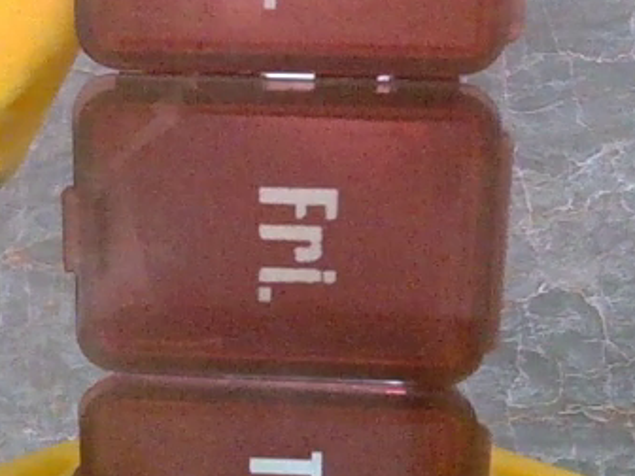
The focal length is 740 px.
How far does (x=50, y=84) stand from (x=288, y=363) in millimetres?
37

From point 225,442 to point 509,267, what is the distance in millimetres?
185

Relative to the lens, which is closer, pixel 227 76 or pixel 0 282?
pixel 227 76

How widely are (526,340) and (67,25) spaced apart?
19.6 cm

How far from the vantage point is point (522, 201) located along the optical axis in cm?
24.4

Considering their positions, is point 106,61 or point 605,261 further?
point 605,261

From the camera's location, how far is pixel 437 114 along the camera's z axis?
0.065 meters

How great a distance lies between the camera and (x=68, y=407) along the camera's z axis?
0.321 metres

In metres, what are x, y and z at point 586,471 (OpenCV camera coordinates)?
(0.079, 0.068, 0.221)

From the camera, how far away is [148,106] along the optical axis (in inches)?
2.62

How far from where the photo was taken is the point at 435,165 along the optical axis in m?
0.066

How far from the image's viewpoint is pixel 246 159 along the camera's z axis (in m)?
0.066

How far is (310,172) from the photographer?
66 millimetres

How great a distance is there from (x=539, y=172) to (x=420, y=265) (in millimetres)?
188

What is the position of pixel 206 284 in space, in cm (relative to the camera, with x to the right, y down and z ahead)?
(-1.0, 0.4, 6.9)

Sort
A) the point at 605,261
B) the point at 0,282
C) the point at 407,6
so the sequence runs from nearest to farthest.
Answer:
the point at 407,6, the point at 605,261, the point at 0,282

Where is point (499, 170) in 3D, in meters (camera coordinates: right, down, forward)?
(0.017, -0.006, 0.068)

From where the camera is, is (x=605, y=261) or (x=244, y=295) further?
(x=605, y=261)

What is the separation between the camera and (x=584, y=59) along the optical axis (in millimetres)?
243

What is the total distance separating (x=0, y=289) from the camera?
0.358m

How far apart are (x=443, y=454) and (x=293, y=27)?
0.042 meters

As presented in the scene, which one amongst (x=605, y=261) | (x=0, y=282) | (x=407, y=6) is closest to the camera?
(x=407, y=6)
